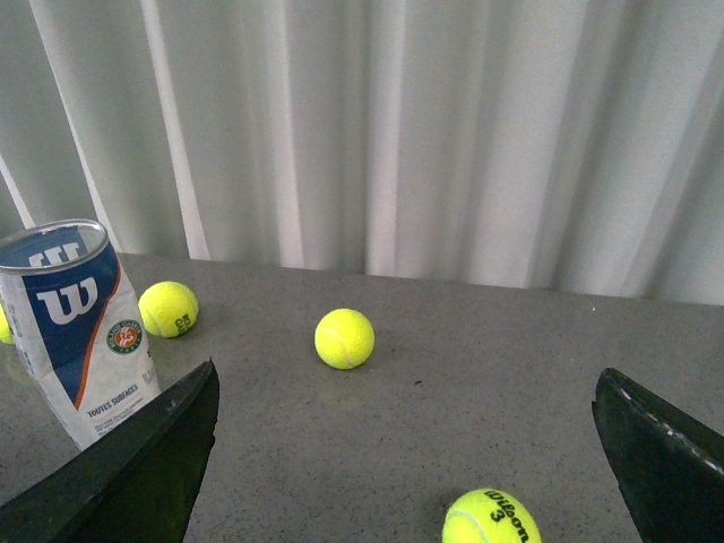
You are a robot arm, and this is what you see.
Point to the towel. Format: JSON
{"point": null}
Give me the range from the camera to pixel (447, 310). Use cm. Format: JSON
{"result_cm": 64}
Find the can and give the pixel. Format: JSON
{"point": [79, 328]}
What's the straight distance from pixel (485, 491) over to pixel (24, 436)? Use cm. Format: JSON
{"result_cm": 43}
